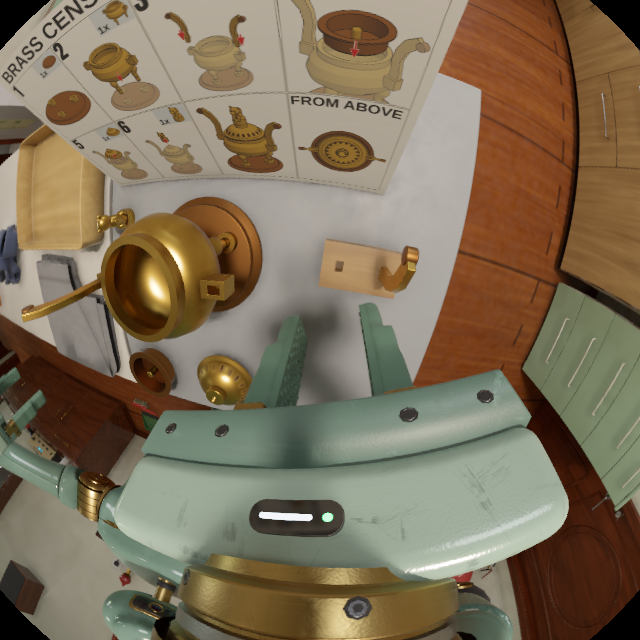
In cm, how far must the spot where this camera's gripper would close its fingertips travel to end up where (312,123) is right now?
18.4

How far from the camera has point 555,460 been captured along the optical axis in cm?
104.7

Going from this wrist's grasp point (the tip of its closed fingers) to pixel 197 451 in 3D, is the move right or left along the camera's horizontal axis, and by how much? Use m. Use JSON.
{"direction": "left", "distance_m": 0.041}

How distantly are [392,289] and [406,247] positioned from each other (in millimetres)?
48

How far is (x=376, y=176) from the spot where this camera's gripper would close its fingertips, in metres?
0.20

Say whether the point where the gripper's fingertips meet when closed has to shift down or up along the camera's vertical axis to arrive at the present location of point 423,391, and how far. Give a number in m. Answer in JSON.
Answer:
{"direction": "down", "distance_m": 0.016}

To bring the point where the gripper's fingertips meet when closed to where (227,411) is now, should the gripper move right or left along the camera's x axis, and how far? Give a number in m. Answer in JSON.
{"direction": "left", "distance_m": 0.036}

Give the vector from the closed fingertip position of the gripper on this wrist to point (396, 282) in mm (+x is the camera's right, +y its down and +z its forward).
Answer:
(63, -37, 71)

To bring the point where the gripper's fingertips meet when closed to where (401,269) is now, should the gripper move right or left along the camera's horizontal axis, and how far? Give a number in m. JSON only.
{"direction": "right", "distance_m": 0.065}

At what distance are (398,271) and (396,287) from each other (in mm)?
15

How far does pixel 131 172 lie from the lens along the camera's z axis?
9.92 inches

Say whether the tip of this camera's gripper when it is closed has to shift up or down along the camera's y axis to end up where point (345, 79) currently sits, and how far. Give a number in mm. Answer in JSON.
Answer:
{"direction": "up", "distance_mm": 181}

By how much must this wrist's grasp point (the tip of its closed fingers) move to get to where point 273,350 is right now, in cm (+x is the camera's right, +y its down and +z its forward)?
(-3.0, 1.2, -3.3)

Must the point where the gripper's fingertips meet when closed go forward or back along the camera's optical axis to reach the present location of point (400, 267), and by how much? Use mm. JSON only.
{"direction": "forward", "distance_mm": 64}

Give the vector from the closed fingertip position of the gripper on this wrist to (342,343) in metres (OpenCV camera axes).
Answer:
(0.027, 0.033, 0.229)

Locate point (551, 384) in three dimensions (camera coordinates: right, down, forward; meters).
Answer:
(1.281, 0.357, 0.945)

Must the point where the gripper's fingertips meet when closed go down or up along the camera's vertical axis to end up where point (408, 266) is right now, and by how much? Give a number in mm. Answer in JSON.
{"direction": "up", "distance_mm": 46}

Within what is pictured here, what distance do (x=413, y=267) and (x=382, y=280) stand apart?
0.09 metres

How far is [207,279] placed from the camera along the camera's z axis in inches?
8.35

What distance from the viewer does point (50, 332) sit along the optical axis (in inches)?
17.98
